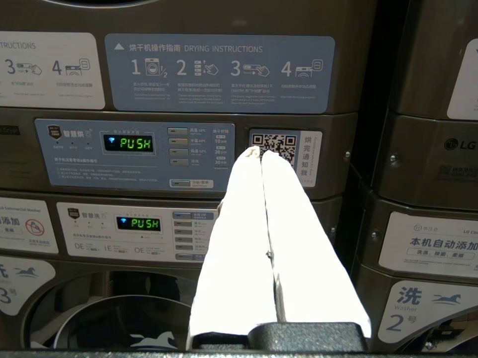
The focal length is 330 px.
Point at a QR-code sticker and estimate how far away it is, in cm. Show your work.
Pixel: (280, 143)
Endpoints: (259, 146), (294, 150)
Span in pixels = √((294 - 259)² + (150 - 146)²) = 35 px
True span ≈ 5.0 cm
Depth = focal length × true span / span in pixels = 330 × 5.0 / 35 = 47.1 cm
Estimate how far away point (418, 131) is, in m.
0.441
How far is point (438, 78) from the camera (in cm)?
40.8
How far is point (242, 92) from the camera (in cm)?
42.3
